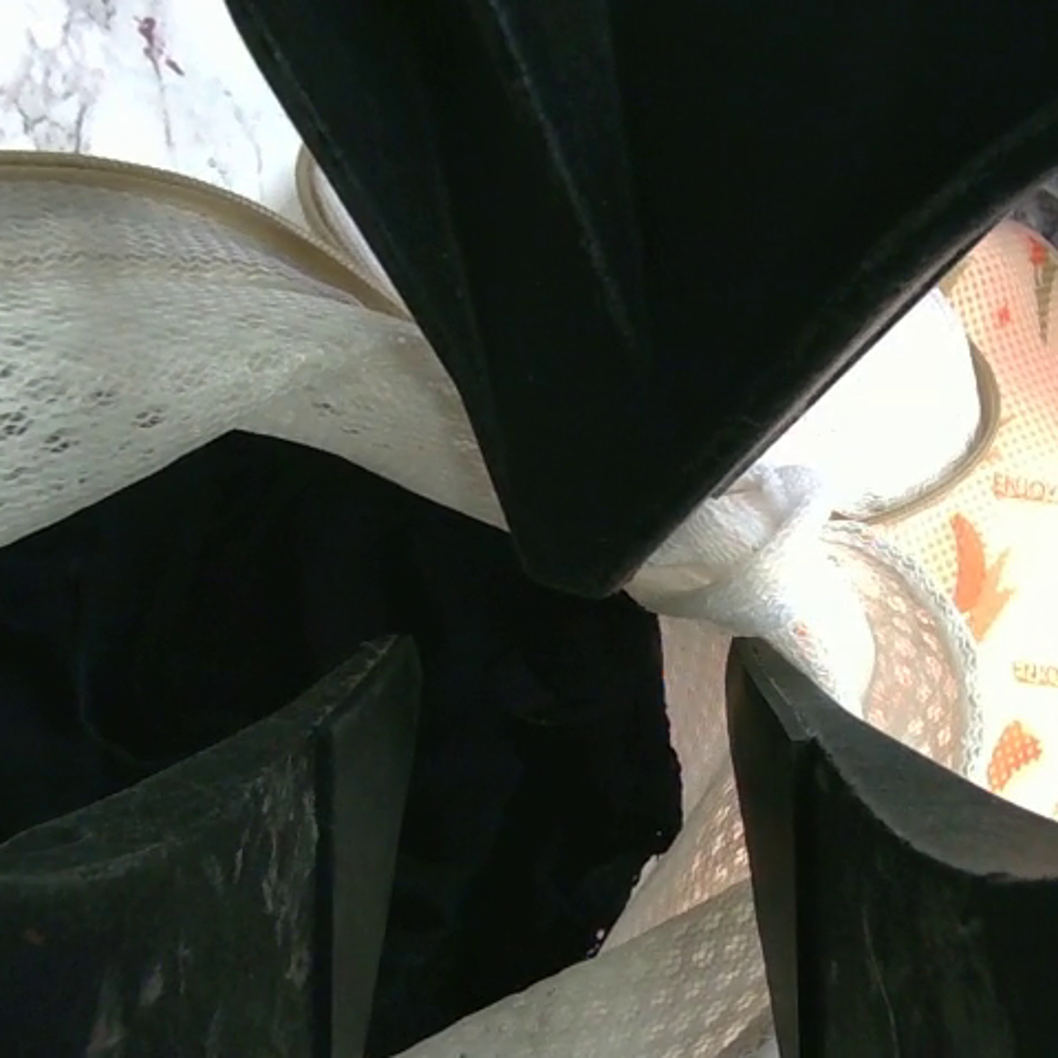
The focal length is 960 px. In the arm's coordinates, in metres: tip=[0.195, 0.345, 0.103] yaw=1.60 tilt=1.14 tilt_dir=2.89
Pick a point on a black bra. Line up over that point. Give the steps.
Black bra: pixel (1, 664)
Going straight down, the gripper lands at: (567, 653)
Offset right in the image ≈ -0.075 m
Offset up in the image ≈ 0.000 m
Image right, in the arm's axes = (cos(yaw), sin(yaw)) = (cos(1.60), sin(1.60)) = (-0.029, 1.000)
Image up, in the arm's axes = (-sin(yaw), cos(yaw)) = (-1.000, -0.029)
Move = offset right × image right + offset up × image up = -0.075 × (-0.029, 1.000) + 0.000 × (-1.000, -0.029) = (0.002, -0.075) m
New position = tip + move = (0.195, 0.345) + (0.002, -0.075) = (0.197, 0.270) m
Length of the move = √(0.002² + (-0.075)²) = 0.075 m
Lined up to begin with (within 0.02 m)? 0.075 ≥ 0.02, so no
